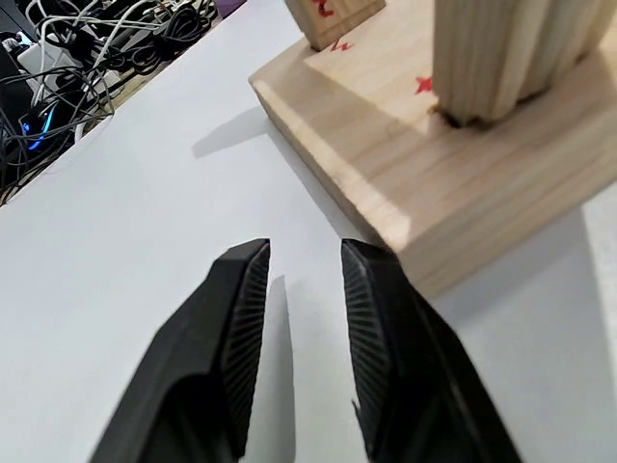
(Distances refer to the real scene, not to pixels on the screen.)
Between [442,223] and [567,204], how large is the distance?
0.048 meters

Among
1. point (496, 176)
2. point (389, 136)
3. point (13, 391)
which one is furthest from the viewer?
point (13, 391)

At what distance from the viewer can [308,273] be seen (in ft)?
0.383

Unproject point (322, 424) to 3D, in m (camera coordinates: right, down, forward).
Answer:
(0.004, 0.052, 0.083)

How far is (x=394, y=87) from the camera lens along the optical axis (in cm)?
11.6

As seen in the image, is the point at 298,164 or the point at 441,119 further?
the point at 298,164

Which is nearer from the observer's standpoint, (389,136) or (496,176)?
(496,176)

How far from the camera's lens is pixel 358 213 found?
0.287ft

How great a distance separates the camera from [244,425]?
6.7 cm

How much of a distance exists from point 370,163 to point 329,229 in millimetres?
39

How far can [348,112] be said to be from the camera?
0.394ft

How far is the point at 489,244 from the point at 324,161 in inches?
2.35

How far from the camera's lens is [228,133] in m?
0.221

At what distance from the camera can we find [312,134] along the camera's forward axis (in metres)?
0.123

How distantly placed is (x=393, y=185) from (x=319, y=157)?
0.035m

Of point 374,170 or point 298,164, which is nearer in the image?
point 374,170

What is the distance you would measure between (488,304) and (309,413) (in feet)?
0.201

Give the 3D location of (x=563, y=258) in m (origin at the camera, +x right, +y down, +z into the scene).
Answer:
(0.073, 0.005, 0.084)

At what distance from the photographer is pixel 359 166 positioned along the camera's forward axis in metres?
0.096

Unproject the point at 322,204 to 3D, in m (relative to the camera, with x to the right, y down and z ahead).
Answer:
(0.007, -0.017, 0.138)

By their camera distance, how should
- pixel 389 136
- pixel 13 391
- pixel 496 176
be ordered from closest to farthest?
1. pixel 496 176
2. pixel 389 136
3. pixel 13 391

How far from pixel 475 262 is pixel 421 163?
0.113ft

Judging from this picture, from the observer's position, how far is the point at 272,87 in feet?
0.557
